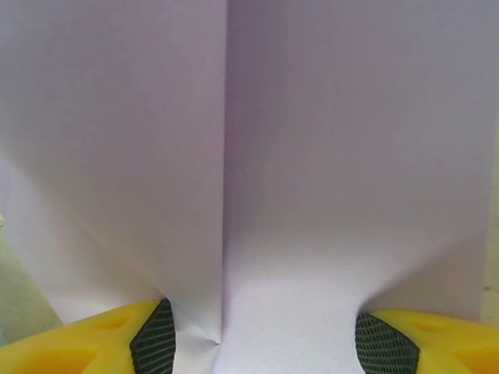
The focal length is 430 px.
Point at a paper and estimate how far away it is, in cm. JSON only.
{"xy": [345, 17], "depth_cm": 5.4}
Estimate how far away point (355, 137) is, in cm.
6.2
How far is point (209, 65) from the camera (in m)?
0.06
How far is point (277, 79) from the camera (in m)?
0.06
